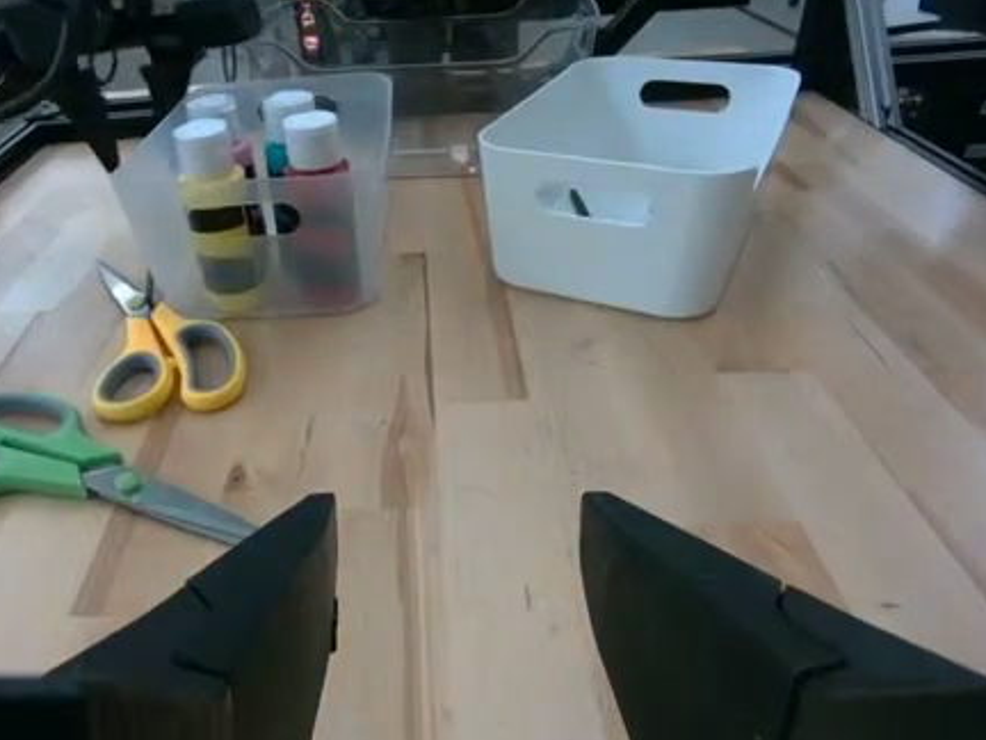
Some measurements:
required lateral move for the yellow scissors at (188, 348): left
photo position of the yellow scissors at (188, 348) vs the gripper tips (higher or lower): higher
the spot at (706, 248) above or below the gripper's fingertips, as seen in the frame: above
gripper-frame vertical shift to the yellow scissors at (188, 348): down: 57 millimetres
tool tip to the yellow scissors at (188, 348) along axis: 277 millimetres
